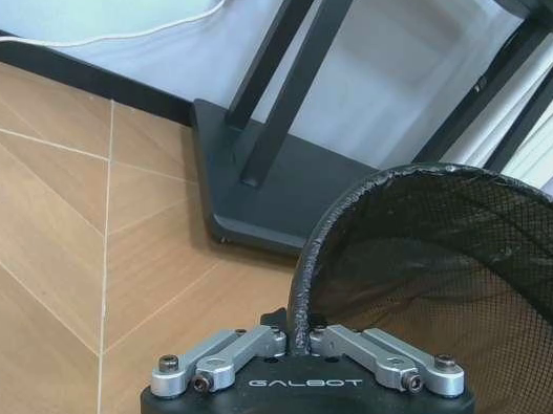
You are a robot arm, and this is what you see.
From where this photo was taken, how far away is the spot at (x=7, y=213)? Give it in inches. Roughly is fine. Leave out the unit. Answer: 21
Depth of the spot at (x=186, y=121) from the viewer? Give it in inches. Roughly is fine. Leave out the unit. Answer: 38
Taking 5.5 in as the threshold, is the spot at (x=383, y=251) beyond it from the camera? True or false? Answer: true
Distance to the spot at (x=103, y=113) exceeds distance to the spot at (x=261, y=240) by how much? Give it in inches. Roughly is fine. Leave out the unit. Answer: 7
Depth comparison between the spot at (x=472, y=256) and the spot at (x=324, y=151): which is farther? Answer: spot at (x=324, y=151)
